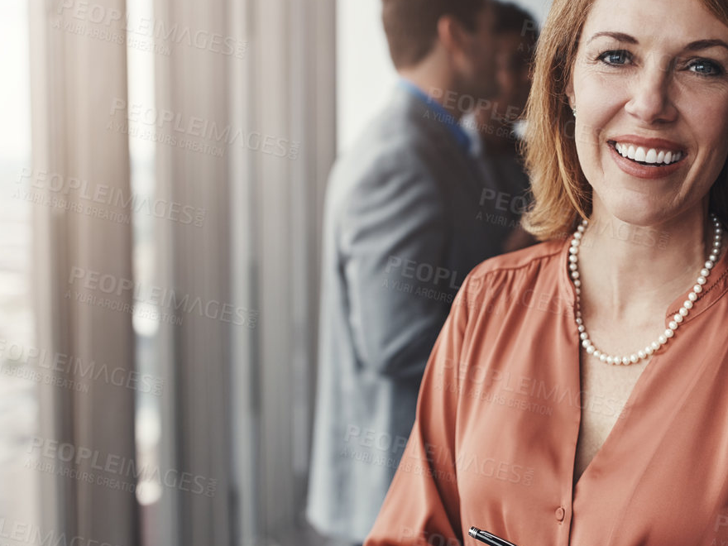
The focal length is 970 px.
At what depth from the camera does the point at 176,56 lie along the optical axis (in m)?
3.24

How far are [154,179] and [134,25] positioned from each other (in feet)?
1.54

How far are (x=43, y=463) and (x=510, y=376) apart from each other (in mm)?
1639

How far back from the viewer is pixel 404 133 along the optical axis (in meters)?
2.25

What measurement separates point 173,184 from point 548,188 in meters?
2.03

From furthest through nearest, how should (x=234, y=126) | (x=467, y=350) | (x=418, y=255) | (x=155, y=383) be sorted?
(x=234, y=126) → (x=155, y=383) → (x=418, y=255) → (x=467, y=350)

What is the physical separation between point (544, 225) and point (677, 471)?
0.42 meters

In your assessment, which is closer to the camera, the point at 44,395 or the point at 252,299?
the point at 44,395

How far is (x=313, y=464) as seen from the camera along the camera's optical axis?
2.57 m

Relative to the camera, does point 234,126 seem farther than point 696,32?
Yes

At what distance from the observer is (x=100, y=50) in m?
2.58

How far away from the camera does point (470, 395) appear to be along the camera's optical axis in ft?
4.37

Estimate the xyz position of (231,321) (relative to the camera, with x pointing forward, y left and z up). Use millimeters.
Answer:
(3684, 484, -181)

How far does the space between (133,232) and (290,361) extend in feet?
6.60

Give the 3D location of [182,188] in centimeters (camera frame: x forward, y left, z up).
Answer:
(328, 58, 27)

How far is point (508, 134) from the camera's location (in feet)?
8.79

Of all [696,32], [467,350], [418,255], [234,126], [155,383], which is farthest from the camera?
[234,126]

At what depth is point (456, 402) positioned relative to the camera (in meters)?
1.35

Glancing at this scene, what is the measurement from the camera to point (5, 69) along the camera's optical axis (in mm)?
2328

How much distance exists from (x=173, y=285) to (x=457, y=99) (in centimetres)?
129

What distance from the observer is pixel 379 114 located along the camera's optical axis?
2303 mm

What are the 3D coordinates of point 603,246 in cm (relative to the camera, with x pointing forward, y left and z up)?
(133, -33, 4)

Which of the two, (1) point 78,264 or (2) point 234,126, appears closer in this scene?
(1) point 78,264
